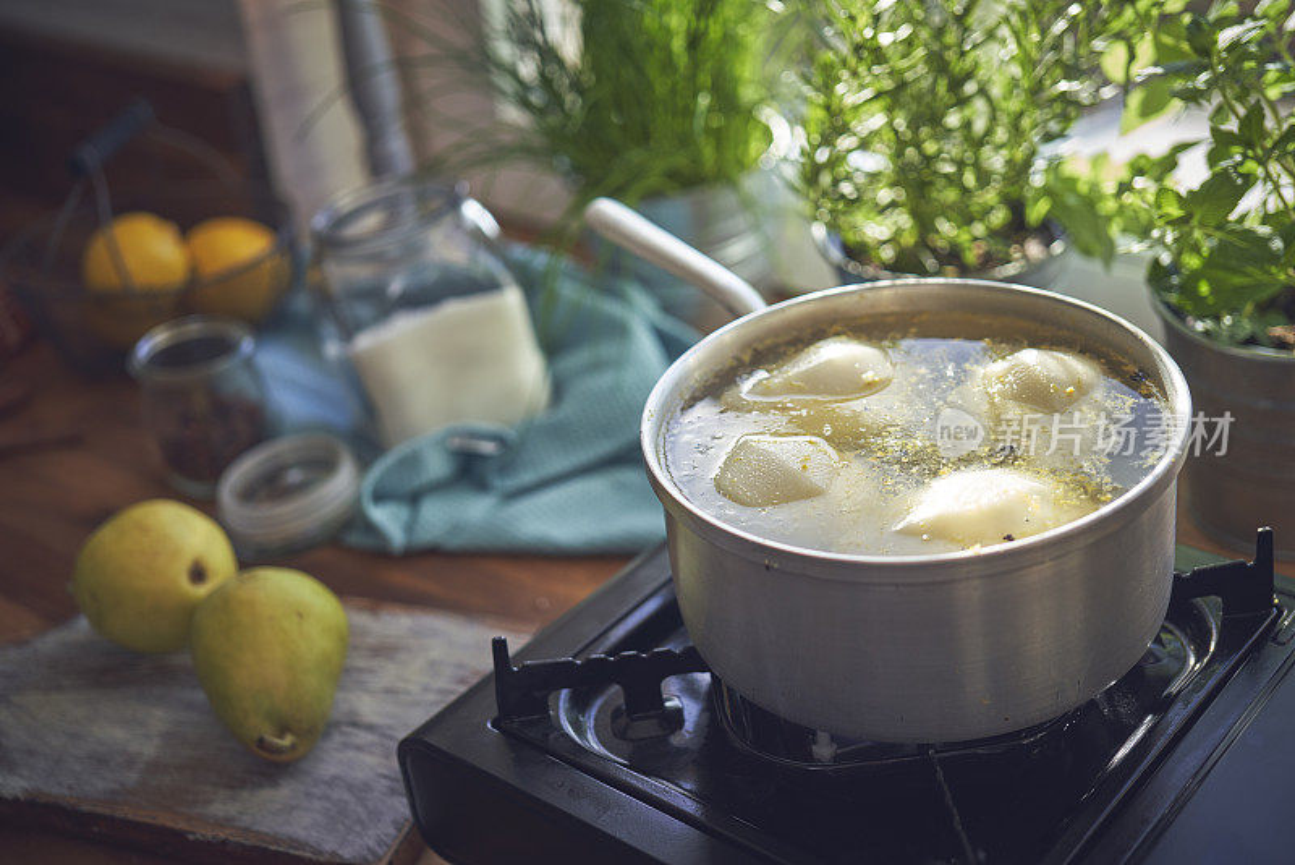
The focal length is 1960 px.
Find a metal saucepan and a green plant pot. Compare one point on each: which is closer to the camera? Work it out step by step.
Metal saucepan: pixel (912, 603), depth ≈ 64.4 cm
Green plant pot: pixel (1010, 271), depth ≈ 90.3 cm
Comparison: 64.4 < 90.3
Closer: metal saucepan
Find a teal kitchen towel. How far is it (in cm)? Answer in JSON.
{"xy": [546, 451], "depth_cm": 101.6}
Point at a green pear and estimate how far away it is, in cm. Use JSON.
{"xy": [271, 658], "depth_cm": 83.0}
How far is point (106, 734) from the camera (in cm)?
87.5
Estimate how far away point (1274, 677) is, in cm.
71.4
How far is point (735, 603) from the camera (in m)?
0.674
